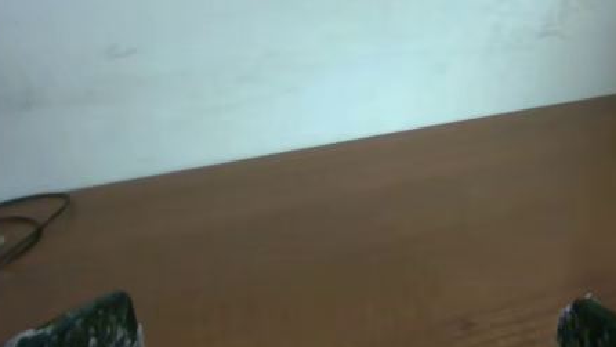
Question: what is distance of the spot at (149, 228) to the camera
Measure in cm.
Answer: 54.0

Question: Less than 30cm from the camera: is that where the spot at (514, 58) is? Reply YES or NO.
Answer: NO.

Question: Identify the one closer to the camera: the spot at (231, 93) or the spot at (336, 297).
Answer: spot at (336, 297)

